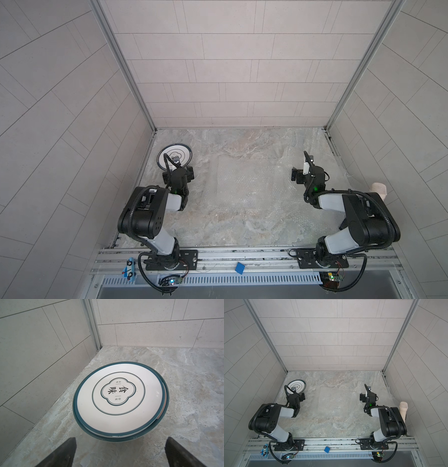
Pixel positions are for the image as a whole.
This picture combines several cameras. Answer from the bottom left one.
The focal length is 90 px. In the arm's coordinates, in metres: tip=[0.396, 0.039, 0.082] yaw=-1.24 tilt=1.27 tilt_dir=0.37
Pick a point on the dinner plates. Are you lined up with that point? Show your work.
Dinner plates: pixel (119, 399)
Where the gripper would land if lowered vertically: (128, 454)
Error right in the picture: about -0.011 m
Error up in the picture: about 0.080 m
Picture right, in the arm's axes = (cos(yaw), sin(yaw)) = (cos(-1.24), sin(-1.24)) = (0.325, -0.946)
Picture up, in the arm's axes = (-sin(yaw), cos(yaw)) = (0.946, 0.325)
Move = error right * picture right + error up * picture up = -0.011 * (0.325, -0.946) + 0.080 * (0.946, 0.325) = (0.072, 0.036) m
Target = tip + move = (0.396, 0.039) + (0.072, 0.036) = (0.468, 0.075) m
Distance to move = sqrt(0.072^2 + 0.036^2) = 0.080 m
Lined up (within 0.02 m)? 0.080 >= 0.02, so no
